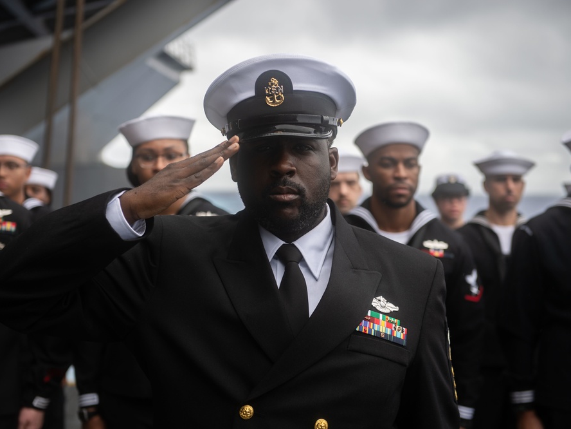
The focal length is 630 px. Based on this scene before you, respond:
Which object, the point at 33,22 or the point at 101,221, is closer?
the point at 101,221

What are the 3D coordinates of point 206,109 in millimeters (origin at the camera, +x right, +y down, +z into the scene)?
(-273, -360, 2161)

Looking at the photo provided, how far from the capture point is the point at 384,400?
1.84 metres

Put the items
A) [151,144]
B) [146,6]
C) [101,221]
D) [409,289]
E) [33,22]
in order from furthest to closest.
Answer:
[33,22] → [146,6] → [151,144] → [409,289] → [101,221]

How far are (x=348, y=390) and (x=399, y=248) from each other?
1.75 feet

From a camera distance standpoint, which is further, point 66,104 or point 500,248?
point 66,104

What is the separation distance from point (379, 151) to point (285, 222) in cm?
245

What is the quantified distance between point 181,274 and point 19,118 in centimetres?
928

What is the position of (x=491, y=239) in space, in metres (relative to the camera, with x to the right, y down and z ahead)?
(1.73, 0.21, 5.31)

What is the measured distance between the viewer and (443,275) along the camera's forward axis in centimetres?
204

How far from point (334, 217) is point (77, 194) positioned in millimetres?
19762

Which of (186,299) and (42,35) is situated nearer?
(186,299)

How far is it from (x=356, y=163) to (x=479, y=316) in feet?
9.62

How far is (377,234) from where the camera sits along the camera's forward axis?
7.15 ft

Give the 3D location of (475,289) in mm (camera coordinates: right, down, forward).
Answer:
(1188, 469, 3960)

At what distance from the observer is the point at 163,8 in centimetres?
969

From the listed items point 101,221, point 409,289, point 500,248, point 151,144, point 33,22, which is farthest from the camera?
point 33,22

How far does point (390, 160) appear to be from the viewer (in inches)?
165

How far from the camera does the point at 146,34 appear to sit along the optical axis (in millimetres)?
9891

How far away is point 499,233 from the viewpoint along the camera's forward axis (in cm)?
560

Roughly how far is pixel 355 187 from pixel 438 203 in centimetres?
136

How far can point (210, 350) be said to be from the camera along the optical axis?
1.84 metres

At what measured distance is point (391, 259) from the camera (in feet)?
6.79
